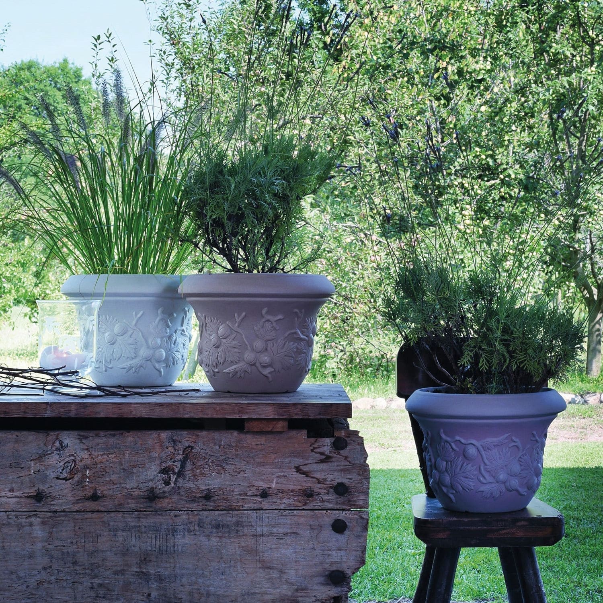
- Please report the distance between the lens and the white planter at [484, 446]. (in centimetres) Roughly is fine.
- 251 cm.
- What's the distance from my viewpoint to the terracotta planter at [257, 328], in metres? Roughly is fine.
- 2.66 m.
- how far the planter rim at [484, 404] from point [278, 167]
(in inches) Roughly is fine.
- 32 in.
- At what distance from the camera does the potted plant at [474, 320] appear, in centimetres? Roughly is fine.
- 261 cm.
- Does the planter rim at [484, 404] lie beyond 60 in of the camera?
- Yes.
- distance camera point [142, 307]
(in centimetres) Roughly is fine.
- 280 cm.
